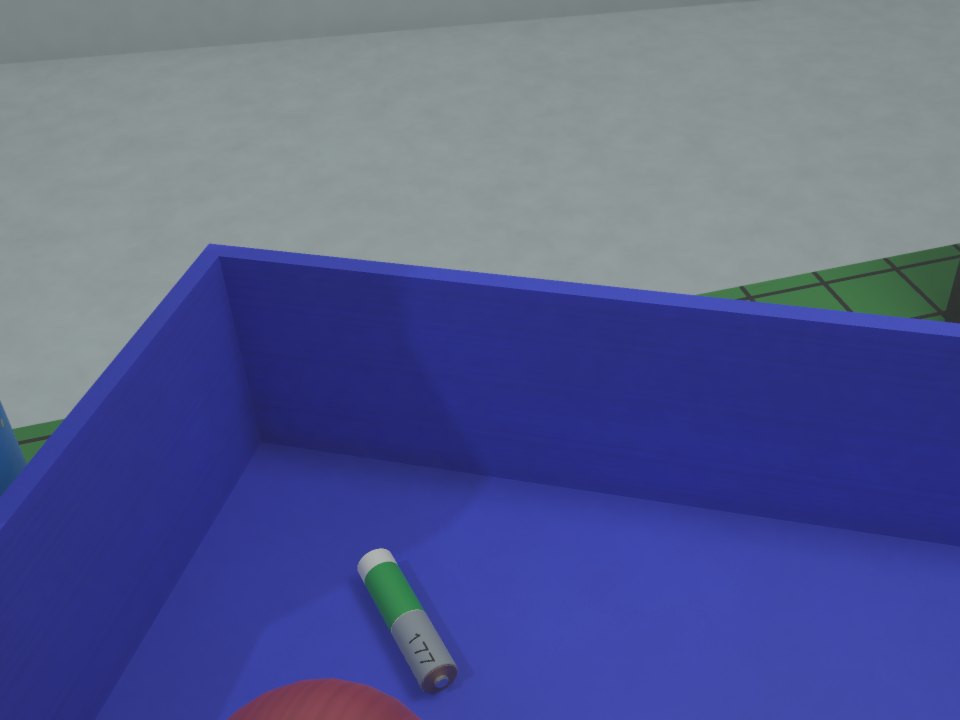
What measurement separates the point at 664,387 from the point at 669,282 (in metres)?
1.312

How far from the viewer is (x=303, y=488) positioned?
0.338 metres

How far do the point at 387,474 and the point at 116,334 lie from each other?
130.2 centimetres

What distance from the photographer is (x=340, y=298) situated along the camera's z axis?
309mm

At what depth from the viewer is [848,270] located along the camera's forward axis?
1.386 feet

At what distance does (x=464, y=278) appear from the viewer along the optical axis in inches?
11.66

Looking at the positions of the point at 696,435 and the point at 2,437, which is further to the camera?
the point at 696,435

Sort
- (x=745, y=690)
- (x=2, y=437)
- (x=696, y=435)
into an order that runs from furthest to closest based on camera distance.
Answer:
(x=696, y=435) → (x=745, y=690) → (x=2, y=437)

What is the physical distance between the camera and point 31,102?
2177mm

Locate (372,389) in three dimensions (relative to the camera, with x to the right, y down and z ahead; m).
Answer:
(-0.032, 0.009, 0.328)

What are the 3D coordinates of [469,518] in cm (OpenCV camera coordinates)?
(-0.3, 4.7, 32.5)

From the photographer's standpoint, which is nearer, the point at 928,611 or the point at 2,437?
the point at 2,437

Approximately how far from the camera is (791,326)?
0.277 m

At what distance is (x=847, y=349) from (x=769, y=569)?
6.8 cm

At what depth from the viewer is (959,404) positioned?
279 millimetres

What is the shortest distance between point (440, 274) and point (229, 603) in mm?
109

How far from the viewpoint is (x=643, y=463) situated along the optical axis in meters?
0.319

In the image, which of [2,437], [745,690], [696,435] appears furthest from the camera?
[696,435]

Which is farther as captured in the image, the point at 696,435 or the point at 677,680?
the point at 696,435

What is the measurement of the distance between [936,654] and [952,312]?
5.83 inches

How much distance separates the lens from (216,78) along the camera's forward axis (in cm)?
222.9

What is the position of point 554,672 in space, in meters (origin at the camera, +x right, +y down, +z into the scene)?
(0.019, 0.081, 0.281)

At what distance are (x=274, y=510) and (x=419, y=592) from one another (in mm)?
56
